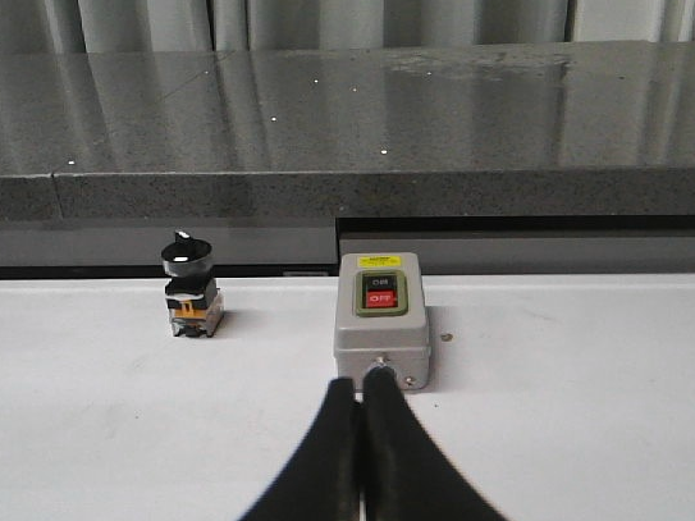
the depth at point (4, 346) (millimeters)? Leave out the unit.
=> 462
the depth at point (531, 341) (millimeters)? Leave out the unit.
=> 442
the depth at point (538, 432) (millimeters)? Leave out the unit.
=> 364
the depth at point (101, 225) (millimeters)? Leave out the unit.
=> 527
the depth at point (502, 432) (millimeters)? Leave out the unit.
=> 365
